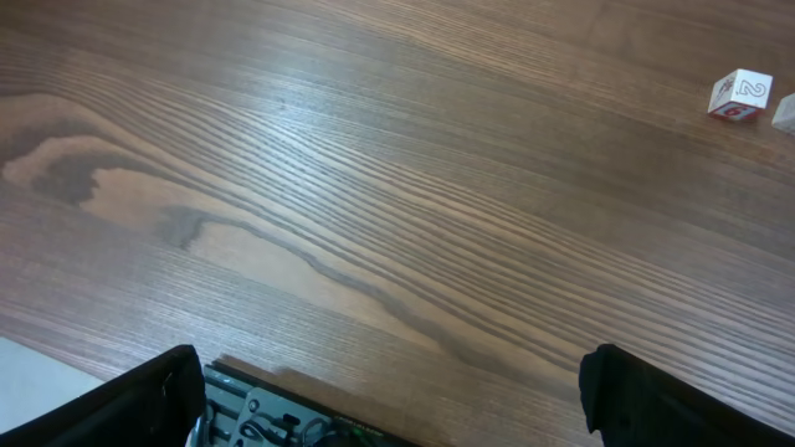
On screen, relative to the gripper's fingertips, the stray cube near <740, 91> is higher.
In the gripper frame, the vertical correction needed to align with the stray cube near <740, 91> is 2.4 centimetres up.
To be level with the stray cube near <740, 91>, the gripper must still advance 28.9 centimetres.
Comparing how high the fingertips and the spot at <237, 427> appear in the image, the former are higher.
